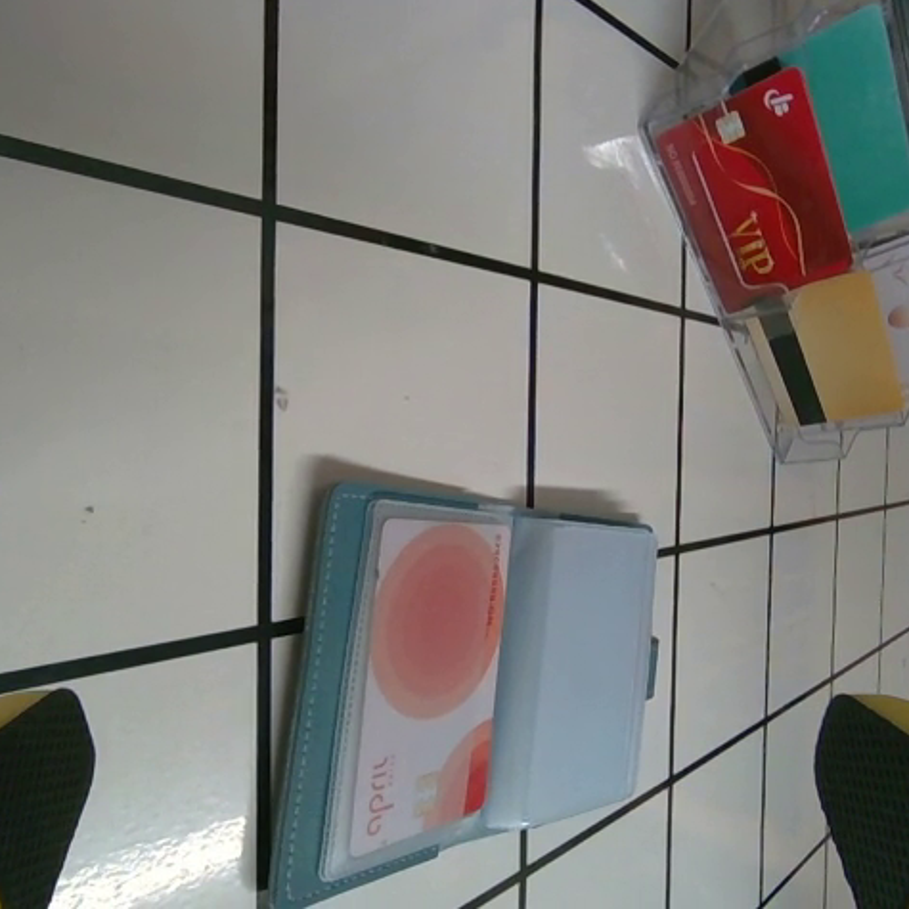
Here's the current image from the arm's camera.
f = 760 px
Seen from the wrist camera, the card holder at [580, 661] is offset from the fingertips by forty-three millimetres to the right.
